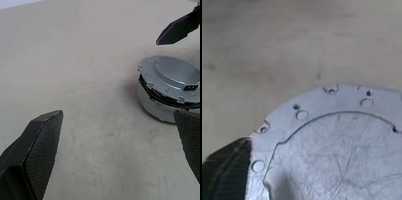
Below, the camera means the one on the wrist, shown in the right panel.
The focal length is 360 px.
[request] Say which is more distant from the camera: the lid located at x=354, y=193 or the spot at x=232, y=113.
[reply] spot at x=232, y=113
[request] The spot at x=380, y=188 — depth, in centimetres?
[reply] 10.9
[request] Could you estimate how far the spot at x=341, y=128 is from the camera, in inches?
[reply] 4.9
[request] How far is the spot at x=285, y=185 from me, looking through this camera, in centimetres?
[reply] 10.8
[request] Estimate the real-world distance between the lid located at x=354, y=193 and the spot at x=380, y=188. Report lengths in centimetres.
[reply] 0.8
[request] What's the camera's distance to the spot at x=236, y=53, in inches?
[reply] 9.4
